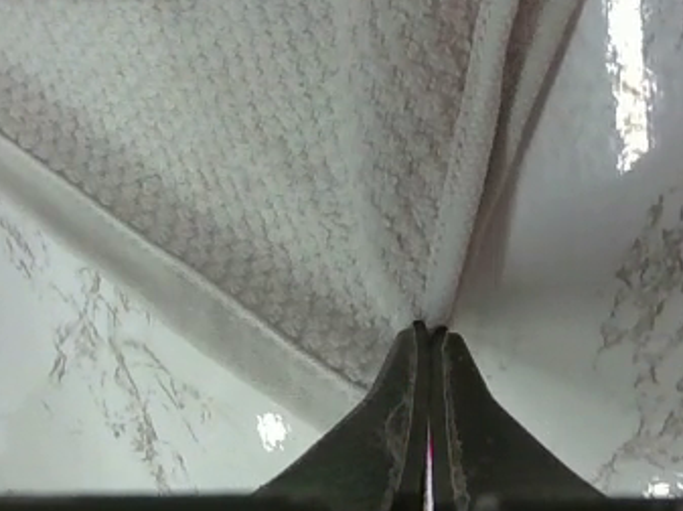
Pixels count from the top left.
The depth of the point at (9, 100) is 21 cm.
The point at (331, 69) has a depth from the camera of 15 cm.
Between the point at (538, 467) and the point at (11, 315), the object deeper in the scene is the point at (11, 315).
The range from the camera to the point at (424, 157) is 14 cm.
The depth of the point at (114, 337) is 24 cm.
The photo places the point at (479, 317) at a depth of 15 cm.
